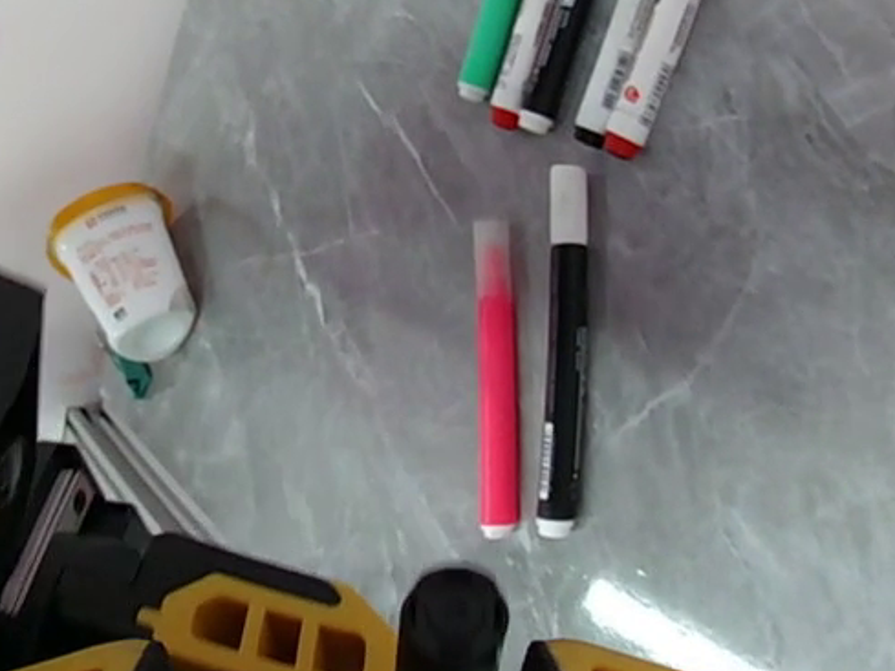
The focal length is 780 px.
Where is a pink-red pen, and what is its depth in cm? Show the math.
Position in the image: (496, 373)
Opposite edges: (495, 220), (500, 534)
Apparent size = √((500 - 495)² + (534 - 220)²) = 314 px
Physical size ≈ 13.1 cm
Distance from the camera = focal length × physical size / apparent size = 780 × 13.1 / 314 = 32.5 cm
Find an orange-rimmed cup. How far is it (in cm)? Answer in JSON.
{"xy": [118, 271], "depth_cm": 51.2}
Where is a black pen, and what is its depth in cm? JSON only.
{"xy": [566, 355], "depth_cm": 28.5}
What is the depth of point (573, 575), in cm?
28.4
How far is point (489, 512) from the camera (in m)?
0.30
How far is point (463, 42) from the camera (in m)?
0.36
